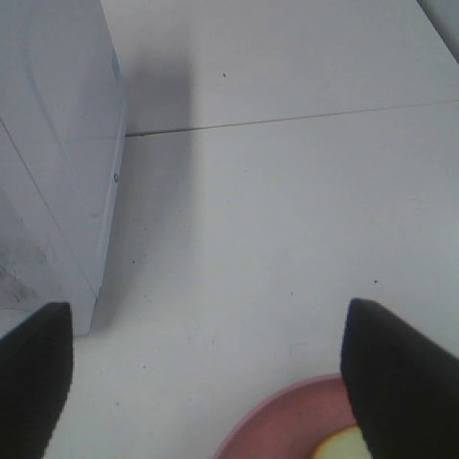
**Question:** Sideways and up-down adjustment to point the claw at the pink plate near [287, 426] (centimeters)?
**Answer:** 5.4 cm right, then 16.6 cm down

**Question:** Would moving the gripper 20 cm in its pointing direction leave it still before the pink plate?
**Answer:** no

